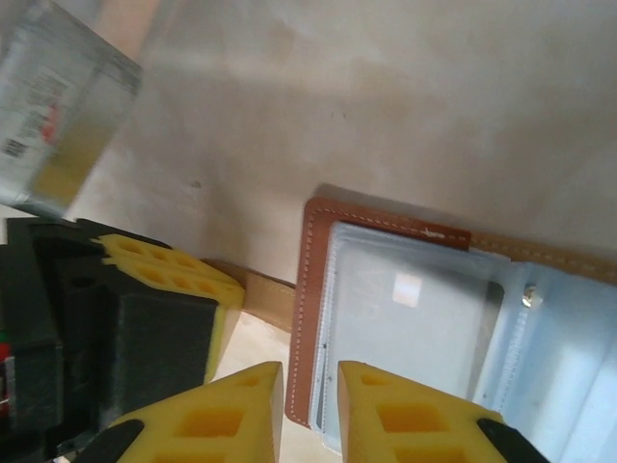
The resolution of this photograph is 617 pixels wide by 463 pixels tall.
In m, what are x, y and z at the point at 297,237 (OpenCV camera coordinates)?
(-0.004, 0.001, 0.152)

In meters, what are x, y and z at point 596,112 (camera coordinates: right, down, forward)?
(0.075, -0.032, 0.097)

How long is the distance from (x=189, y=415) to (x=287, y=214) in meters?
0.093

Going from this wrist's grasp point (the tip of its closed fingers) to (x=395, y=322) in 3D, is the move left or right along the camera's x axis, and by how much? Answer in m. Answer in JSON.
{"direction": "right", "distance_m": 0.029}

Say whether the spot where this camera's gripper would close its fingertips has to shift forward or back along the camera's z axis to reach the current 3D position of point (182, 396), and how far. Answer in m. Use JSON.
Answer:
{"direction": "back", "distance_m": 0.021}

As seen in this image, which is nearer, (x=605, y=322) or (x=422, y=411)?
(x=422, y=411)

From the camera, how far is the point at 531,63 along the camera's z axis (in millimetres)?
101

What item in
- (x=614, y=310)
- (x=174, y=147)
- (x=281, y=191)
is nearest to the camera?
(x=614, y=310)

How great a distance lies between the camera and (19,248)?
4.21 inches

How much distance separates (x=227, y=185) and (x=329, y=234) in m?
0.053

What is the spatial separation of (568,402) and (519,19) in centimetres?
10.7

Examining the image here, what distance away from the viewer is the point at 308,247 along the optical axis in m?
0.144

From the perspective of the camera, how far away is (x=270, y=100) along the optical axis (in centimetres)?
14.1

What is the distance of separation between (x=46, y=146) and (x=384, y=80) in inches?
3.72

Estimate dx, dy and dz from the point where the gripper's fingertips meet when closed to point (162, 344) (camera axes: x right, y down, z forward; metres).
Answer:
(-0.047, -0.001, 0.026)

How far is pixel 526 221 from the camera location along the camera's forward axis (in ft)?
0.366

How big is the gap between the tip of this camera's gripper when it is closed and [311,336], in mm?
59

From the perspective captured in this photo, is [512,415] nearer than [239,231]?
Yes

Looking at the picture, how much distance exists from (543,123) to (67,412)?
16.2 cm

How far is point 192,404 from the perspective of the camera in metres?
0.070

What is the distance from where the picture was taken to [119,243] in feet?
0.457

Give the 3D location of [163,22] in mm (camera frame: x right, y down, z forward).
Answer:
(-60, -88, 155)

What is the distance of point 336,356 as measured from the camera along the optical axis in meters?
0.146

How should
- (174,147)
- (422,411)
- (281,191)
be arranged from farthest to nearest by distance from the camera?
(174,147) → (281,191) → (422,411)

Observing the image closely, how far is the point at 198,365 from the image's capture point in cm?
13.3

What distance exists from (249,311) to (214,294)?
3.2cm
